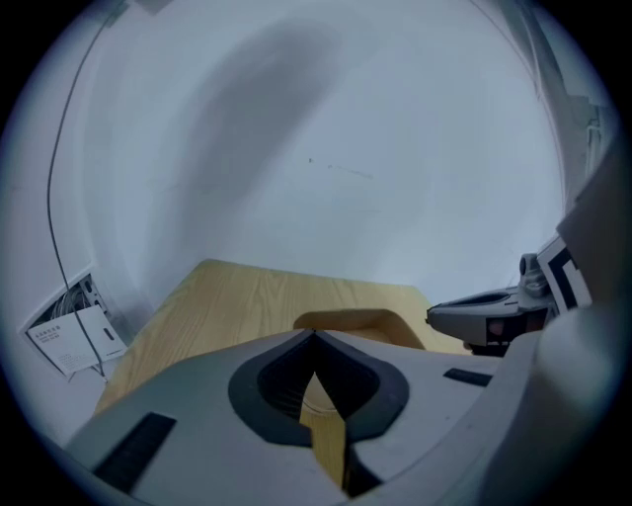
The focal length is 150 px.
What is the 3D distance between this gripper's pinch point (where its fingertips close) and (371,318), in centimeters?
15.8

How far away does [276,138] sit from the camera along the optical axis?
0.23 meters

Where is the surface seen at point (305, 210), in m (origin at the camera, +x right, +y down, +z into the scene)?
(-0.020, -0.088, 0.290)

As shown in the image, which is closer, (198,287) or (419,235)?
(198,287)

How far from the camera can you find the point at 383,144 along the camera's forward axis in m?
0.25

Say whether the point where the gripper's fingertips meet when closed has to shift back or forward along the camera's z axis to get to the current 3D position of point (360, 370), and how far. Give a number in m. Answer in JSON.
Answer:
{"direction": "back", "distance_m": 0.051}

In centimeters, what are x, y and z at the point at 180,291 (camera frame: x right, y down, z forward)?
(-24.6, 6.7, 21.1)

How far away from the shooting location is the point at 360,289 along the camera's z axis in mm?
346

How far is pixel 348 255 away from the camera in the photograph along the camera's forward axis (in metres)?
0.34

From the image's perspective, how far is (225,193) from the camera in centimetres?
25.7

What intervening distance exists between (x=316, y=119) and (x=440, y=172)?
313 mm

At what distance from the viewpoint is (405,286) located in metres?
0.40

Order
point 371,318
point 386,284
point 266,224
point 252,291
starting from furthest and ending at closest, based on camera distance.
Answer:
1. point 386,284
2. point 266,224
3. point 252,291
4. point 371,318

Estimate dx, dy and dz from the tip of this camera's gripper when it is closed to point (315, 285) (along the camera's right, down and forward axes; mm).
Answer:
(-9, 16, 214)

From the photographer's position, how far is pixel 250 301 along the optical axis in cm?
24.1

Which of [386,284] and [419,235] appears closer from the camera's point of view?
[419,235]

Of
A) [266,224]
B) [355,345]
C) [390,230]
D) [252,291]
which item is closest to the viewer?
[355,345]

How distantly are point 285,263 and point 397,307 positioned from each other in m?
0.28

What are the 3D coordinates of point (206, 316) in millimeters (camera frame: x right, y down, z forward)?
(-168, 97, 190)

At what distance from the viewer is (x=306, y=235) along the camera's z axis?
12.33 inches

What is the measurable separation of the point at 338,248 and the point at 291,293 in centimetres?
14.1

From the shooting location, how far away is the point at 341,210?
0.30 meters

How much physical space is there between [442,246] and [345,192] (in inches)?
13.50

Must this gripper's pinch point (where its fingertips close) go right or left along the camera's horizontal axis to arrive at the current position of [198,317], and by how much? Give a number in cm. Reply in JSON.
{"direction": "left", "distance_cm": 18.6}

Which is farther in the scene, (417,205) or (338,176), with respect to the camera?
(417,205)

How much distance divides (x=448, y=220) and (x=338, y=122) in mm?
380

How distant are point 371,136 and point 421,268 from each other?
369mm
